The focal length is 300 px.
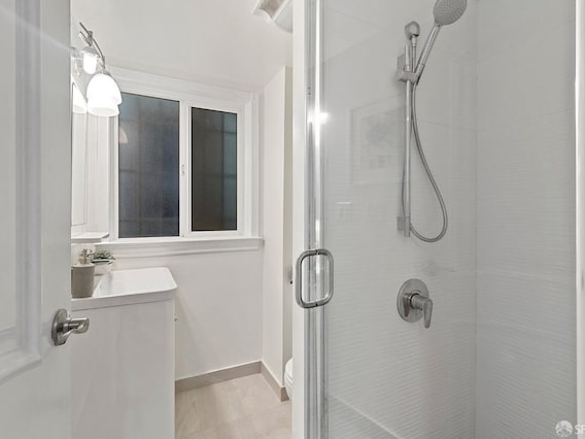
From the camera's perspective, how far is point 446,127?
3.36 ft

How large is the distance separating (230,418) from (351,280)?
1309 mm

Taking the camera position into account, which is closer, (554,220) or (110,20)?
(554,220)

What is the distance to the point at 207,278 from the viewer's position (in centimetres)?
208

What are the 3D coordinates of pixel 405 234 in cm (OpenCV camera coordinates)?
(40, 5, 105)

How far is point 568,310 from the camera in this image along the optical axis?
0.65 meters

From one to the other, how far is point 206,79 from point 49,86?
1658 mm

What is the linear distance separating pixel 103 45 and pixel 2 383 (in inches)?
71.4

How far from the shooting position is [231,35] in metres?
1.56

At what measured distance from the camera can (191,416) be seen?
1.74 meters

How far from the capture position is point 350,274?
3.34 ft

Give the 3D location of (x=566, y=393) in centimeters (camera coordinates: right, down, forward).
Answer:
(60, 38, 64)

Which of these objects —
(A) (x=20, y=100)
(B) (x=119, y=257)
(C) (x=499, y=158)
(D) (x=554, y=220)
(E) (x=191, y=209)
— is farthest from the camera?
(E) (x=191, y=209)

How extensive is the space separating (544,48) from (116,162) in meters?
2.16

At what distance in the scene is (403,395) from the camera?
1.06m

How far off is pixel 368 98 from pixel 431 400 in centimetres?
110

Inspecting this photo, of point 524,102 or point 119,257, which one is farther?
point 119,257

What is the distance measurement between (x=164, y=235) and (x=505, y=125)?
6.59 feet

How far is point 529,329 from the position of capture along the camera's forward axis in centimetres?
85

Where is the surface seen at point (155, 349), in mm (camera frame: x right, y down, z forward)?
(-602, 571, 1304)

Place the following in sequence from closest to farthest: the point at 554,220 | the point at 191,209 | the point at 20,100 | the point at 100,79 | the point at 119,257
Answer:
1. the point at 20,100
2. the point at 554,220
3. the point at 100,79
4. the point at 119,257
5. the point at 191,209

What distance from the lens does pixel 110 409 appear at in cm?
122

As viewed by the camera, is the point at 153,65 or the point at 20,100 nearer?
the point at 20,100
